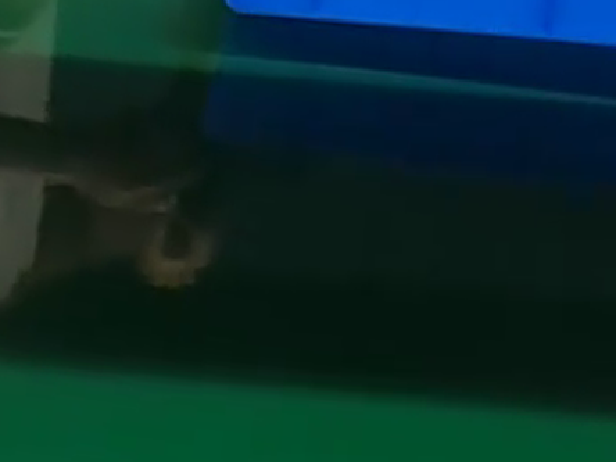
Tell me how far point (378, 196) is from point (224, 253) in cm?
22.5

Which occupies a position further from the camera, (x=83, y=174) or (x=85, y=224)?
(x=85, y=224)

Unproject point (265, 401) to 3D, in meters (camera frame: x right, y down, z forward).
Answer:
(-0.059, 0.238, 1.517)

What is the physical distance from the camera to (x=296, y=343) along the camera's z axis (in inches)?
59.64

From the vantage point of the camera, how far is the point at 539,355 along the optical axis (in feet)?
4.799

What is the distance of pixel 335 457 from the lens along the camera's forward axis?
5.013 ft

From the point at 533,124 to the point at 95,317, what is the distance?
63.7 cm

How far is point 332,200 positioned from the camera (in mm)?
1478

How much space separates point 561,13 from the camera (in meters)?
0.557

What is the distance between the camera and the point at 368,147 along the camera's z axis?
143.2cm

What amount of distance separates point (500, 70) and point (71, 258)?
0.646m

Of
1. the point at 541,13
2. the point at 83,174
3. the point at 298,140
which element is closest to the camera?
the point at 541,13

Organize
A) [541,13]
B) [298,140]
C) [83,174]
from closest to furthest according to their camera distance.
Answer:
[541,13] < [83,174] < [298,140]

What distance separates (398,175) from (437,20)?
89.4cm

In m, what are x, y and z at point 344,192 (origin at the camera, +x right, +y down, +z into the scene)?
(0.050, -0.053, 1.463)

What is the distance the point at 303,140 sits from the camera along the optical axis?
4.581 ft

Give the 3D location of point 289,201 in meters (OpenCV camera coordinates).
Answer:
(-0.025, -0.039, 1.450)

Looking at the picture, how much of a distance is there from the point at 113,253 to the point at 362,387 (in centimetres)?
39.6

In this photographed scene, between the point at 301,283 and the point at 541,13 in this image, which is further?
the point at 301,283

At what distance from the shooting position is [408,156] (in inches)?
56.65

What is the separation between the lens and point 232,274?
149.1 centimetres

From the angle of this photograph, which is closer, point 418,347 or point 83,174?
point 83,174

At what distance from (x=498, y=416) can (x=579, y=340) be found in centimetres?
15.3
